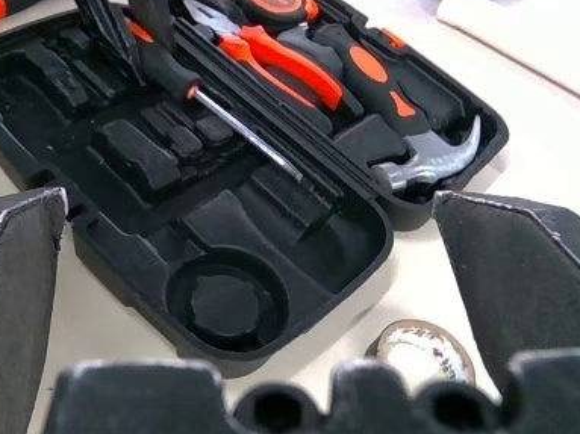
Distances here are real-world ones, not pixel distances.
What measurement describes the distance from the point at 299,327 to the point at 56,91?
193 millimetres

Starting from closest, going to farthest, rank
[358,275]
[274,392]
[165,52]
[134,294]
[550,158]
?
[274,392]
[134,294]
[358,275]
[165,52]
[550,158]

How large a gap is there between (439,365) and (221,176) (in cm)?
14.5

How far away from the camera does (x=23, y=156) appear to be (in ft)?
0.94

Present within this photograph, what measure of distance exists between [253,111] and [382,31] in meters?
0.15

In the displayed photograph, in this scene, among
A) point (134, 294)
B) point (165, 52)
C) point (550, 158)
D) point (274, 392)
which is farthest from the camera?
point (550, 158)

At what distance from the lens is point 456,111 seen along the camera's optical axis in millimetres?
408

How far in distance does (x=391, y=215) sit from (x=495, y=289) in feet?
0.82

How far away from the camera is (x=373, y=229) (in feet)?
1.05

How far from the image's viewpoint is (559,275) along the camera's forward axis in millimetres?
73

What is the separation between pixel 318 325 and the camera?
0.30m

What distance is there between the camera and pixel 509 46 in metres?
0.49

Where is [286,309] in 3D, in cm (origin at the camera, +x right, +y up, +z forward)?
(-0.2, -4.2, 27.5)

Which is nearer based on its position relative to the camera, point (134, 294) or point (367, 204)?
point (134, 294)

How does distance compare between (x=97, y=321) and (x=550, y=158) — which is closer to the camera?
(x=97, y=321)

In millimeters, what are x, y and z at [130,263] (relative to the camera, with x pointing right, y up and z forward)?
(-73, -21, 267)

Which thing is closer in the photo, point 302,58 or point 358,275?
point 358,275

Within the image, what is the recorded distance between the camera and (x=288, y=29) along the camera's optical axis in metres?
0.42

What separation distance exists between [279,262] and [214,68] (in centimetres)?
14.1

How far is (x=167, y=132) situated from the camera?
328 mm

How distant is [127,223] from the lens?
0.29m

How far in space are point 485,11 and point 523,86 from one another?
2.77 inches

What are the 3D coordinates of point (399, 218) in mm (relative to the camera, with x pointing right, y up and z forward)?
(59, 0, 339)
